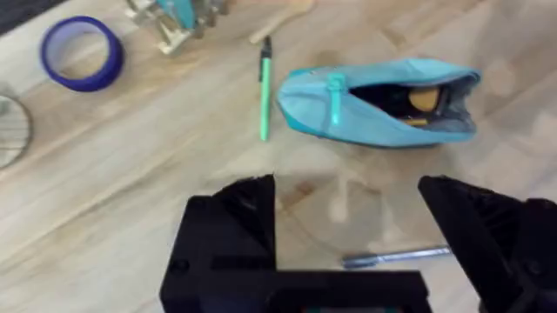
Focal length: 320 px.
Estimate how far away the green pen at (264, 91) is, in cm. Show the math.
Actual size ≈ 14.6 cm
Edges: (263, 140), (266, 37)
Size in pixels = sqrt((266 - 263)^2 + (140 - 37)^2) = 103 px
Depth = focal length * actual size / size in pixels = 320 * 14.6 / 103 = 45.4 cm
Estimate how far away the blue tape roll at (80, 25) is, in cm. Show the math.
Actual size ≈ 10.2 cm
Edges: (45, 35), (119, 72)
Size in pixels = sqrt((119 - 45)^2 + (72 - 35)^2) = 83 px
Depth = focal length * actual size / size in pixels = 320 * 10.2 / 83 = 39.3 cm
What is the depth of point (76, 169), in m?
0.411
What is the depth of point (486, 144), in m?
0.428
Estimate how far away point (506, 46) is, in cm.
45.0
